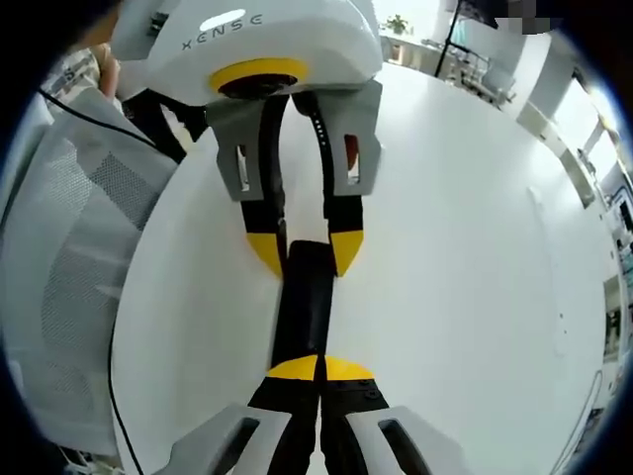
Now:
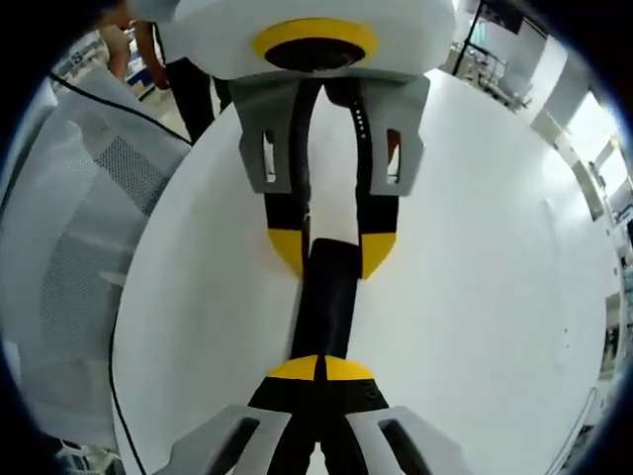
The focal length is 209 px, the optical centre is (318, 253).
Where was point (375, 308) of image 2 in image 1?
[353, 304]
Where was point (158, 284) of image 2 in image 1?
[153, 292]
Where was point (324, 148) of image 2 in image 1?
[301, 157]
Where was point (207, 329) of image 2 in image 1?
[197, 331]
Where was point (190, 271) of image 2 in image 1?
[181, 279]
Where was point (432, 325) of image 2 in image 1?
[413, 318]
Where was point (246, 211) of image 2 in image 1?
[230, 220]
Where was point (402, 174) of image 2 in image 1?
[362, 175]
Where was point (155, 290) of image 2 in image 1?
[150, 298]
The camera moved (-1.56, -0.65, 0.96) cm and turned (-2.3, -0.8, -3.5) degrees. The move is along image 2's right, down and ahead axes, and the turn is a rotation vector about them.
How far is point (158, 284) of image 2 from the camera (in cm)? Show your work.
Same point in image 1: (153, 292)
Lens distortion: too large to triangulate
Depth ≈ 15.5 cm
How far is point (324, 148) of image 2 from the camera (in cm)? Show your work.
Same point in image 1: (301, 157)
Lens distortion: too large to triangulate
Depth ≈ 20.4 cm
